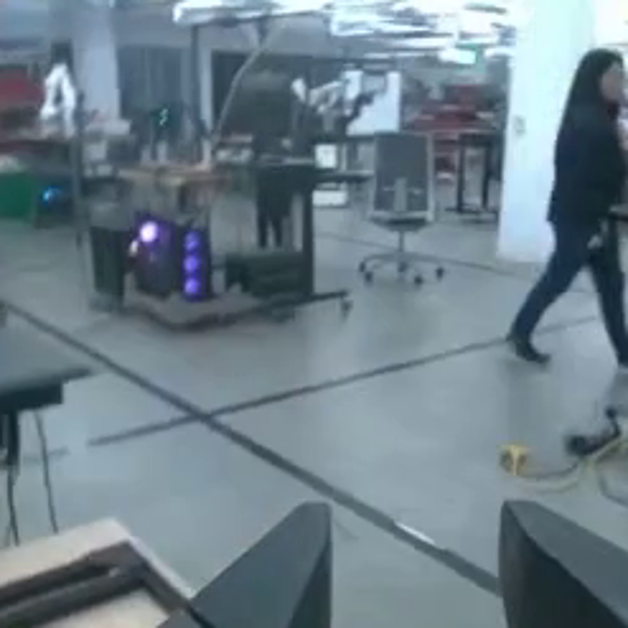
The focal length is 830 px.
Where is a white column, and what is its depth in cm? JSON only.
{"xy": [92, 31], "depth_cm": 548.3}
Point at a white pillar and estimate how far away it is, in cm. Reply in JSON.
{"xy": [550, 64], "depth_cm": 549.4}
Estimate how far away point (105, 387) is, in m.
3.82
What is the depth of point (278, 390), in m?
3.87
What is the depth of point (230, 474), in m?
3.06
